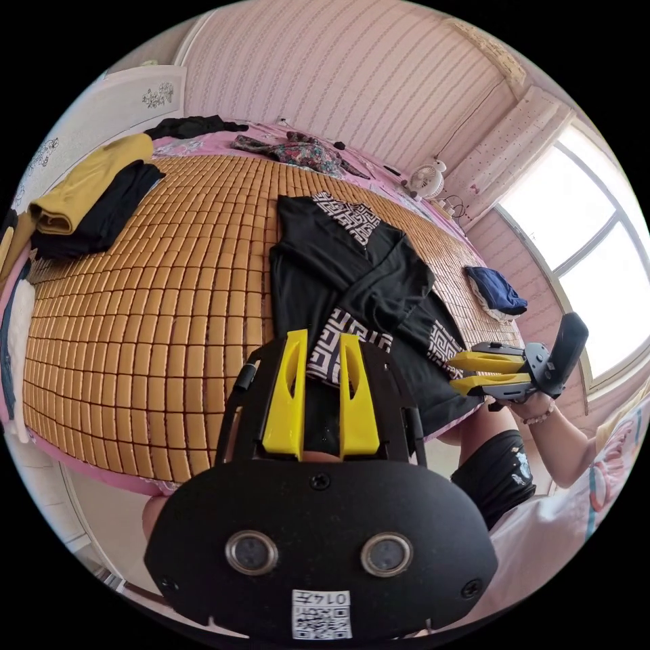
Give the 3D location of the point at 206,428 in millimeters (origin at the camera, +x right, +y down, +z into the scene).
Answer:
(-133, 106, 166)

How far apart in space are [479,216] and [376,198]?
1.42 m

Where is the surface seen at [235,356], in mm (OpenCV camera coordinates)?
(-113, 32, 214)

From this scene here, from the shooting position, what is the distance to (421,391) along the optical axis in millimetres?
293

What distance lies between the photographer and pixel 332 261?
0.34 meters

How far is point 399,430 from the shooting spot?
64mm

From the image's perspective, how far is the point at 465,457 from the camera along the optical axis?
1.185 ft

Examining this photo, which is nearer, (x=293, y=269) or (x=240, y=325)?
(x=240, y=325)

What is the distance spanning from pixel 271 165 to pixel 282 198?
0.29 meters

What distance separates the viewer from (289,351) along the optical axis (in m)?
0.10

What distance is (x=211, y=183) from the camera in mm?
339

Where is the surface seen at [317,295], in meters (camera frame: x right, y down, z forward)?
(-0.019, -0.055, 0.298)

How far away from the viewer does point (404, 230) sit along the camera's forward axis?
0.60m

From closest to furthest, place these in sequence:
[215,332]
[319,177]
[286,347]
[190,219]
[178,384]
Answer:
1. [286,347]
2. [178,384]
3. [215,332]
4. [190,219]
5. [319,177]

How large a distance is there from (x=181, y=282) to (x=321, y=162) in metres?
0.71

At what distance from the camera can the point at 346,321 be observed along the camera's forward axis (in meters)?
0.30

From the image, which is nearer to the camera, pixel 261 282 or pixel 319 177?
pixel 261 282

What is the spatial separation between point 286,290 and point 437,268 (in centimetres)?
55.1

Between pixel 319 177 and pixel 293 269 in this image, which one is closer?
pixel 293 269

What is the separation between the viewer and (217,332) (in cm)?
21.7

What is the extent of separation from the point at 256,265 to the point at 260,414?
0.882 feet

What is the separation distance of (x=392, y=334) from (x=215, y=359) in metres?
0.28

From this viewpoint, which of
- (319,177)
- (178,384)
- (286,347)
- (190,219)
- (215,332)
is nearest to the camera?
(286,347)
